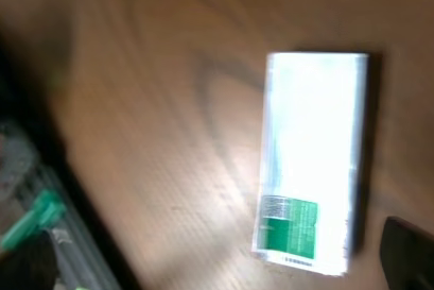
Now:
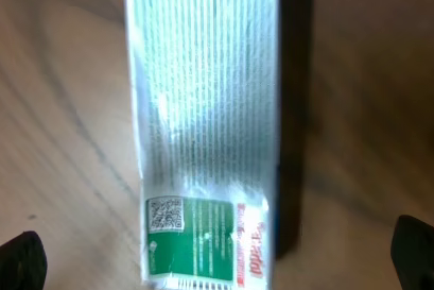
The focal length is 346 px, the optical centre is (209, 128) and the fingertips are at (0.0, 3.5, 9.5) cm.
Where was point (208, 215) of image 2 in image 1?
[301, 211]
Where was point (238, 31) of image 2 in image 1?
[336, 100]
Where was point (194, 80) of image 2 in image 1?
[304, 123]
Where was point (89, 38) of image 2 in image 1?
[236, 95]
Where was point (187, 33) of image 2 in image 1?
[303, 97]
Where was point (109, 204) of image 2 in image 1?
[229, 204]
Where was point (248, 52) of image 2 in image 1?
[341, 113]
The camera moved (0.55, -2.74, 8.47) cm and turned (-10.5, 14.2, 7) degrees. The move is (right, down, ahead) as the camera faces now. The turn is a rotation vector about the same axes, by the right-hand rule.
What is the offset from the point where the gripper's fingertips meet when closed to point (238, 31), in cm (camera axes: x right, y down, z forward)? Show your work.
Same point in image 1: (336, 100)
Lens distortion: small
Corrected for the turn = (336, 100) rotated by (10.5, -14.2, -7) degrees = (240, 28)
Parallax in y = 28 − 31 = -3 px, too small to triangulate
Estimated depth ≈ 10.8 cm
Right of the camera = (x − centre x) × depth / focal length = (238 − 209) × 10.8 / 346 = 0.9 cm
Down from the camera = (y − centre y) × depth / focal length = (31 − 128) × 10.8 / 346 = -3.0 cm
From the fingertips = (right, down, depth) − fingertips = (0.9, -3.0, 10.8) − (0.0, 3.5, 9.5) = (0.9, -6.5, 1.3) cm
Between the fingers? no
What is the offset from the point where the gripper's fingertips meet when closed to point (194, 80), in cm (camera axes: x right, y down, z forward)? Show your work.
Same point in image 1: (304, 123)
Lens distortion: small
Corrected for the turn = (304, 123) rotated by (10.5, -14.2, -7) degrees = (212, 54)
Parallax in y = 54 − 80 = -26 px
Pixels from centre = 54 − 128 = -74 px
Depth = (focal length × move down − pixels from centre × move ahead) / parallax = (346 × (-2.74) − (-74) × 8.47) / (-26) = (-948.04 − (-626.78)) / (-26) = -321.26 / (-26) = 12.4 cm
Right of the camera = (x − centre x) × depth / focal length = (194 − 209) × 12.4 / 346 = -0.5 cm
Down from the camera = (y − centre y) × depth / focal length = (80 − 128) × 12.4 / 346 = -1.7 cm
From the fingertips = (right, down, depth) − fingertips = (-0.5, -1.7, 12.4) − (0.0, 3.5, 9.5) = (-0.5, -5.2, 2.9) cm
Between the fingers? no
